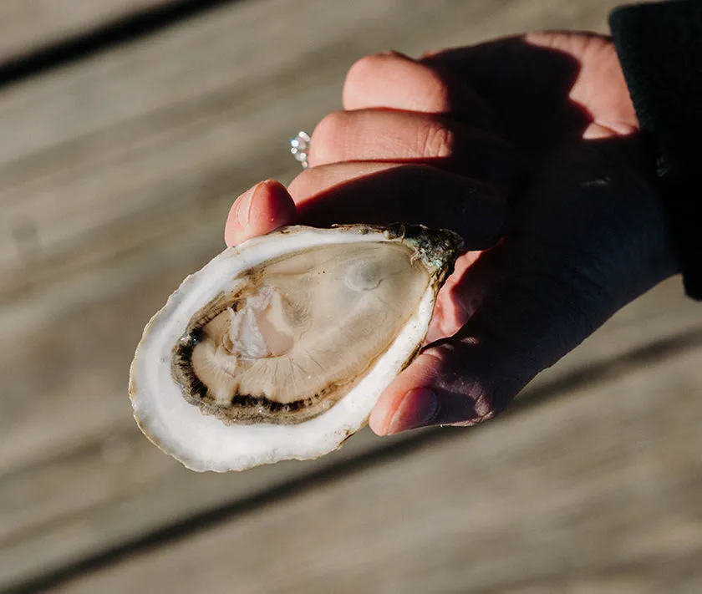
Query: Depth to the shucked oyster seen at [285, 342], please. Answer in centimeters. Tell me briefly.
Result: The distance between the lens and the shucked oyster seen at [285, 342] is 26.4 cm.
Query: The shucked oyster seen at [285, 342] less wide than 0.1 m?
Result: yes
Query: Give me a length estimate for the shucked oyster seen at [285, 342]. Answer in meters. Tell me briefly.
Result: The estimate for the length of the shucked oyster seen at [285, 342] is 0.090 m.
